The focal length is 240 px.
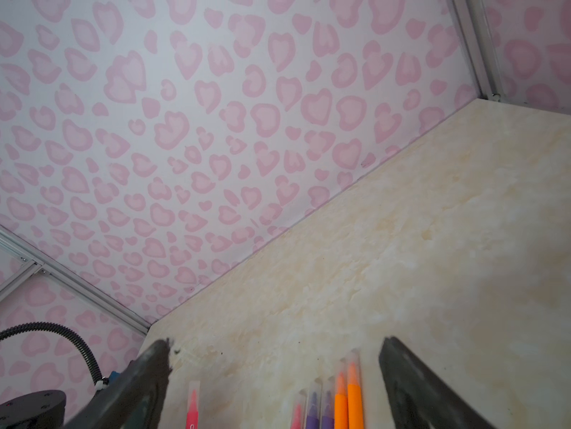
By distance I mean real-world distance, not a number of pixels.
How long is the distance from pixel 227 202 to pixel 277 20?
40.2 centimetres

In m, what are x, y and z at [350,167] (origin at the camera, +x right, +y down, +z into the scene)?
(0.165, -0.111, 0.622)

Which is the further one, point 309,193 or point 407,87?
point 309,193

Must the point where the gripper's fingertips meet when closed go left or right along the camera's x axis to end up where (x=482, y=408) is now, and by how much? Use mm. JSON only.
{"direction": "right", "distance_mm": 182}

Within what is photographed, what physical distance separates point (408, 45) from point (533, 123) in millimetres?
259

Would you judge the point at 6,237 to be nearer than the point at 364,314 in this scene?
No

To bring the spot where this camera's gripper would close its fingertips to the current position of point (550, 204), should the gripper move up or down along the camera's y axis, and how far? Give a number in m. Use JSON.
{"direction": "up", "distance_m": 0.063}

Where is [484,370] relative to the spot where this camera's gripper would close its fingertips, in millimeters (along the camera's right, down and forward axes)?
(196, 89, 145)

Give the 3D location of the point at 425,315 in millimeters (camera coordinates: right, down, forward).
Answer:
(171, 116, 303)

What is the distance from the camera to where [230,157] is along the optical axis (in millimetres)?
602

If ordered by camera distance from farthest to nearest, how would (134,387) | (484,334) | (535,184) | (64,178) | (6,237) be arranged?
(6,237) → (64,178) → (535,184) → (484,334) → (134,387)

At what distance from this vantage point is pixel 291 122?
56.7cm

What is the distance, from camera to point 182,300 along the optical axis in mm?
831

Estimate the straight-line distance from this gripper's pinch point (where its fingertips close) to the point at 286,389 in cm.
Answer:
32.0

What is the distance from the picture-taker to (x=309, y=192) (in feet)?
2.132

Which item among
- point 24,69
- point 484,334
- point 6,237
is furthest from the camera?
point 6,237

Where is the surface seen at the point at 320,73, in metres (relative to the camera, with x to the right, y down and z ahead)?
(0.074, -0.284, 0.522)

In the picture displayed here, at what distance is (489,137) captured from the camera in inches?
16.85

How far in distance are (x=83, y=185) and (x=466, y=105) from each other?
96.8 cm

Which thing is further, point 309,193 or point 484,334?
point 309,193

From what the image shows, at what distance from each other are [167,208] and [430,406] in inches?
27.88

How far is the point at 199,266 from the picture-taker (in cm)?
75.8

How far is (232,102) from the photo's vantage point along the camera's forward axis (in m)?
0.544

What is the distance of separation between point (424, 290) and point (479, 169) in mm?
216

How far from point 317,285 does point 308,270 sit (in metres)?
0.047

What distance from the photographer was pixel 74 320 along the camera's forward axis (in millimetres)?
719

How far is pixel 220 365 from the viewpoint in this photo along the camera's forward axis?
0.472 meters
